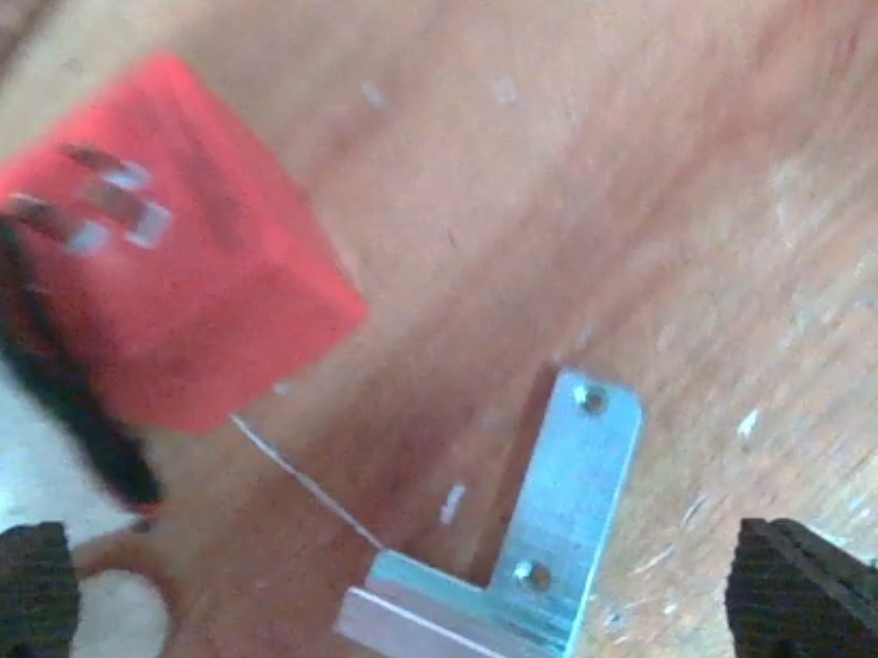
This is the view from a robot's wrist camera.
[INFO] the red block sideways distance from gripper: Left 1.7 in.
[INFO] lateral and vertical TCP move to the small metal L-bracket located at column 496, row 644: Right 0.8 in, down 2.7 in.
